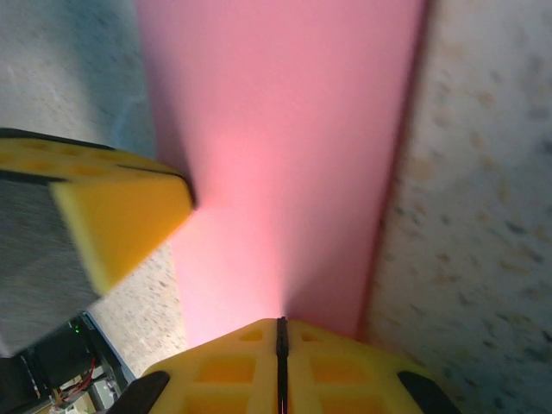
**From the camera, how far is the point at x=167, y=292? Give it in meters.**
0.176

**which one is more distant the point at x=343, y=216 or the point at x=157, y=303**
point at x=157, y=303

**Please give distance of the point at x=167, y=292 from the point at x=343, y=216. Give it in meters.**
0.133

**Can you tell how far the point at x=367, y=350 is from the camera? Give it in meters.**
0.070

